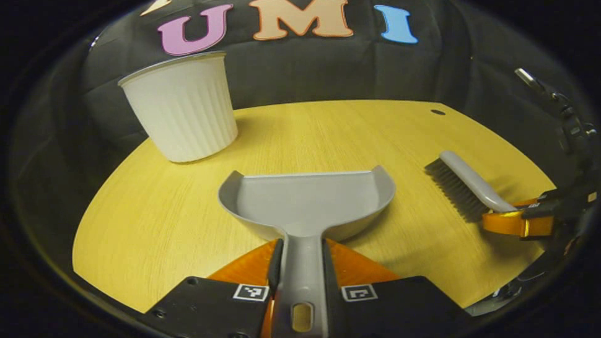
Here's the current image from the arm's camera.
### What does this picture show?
A wide-angle view from a gripper holding a grey dustpan over a light wooden table, with a white bin at the back left, a second gripper holding a brush on the right, and colourful letters on a dark backdrop.

### Depth-wise, which is further back, the dustpan at (307,203) or point (270,260)? Use a full sentence.
Given the dustpan at (307,203) and point (270,260), the farther one from the lens is the dustpan at (307,203).

### From where this photo was taken, how far away is point (306,276)? Use a full sentence.
The estimated depth of point (306,276) from the camera is 10.3 centimetres.

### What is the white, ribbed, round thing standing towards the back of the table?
It is a white waste bin.

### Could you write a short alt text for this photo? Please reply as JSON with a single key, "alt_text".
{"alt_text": "Robot grippers holding a grey dustpan and a brush over a wooden table with a white bin"}

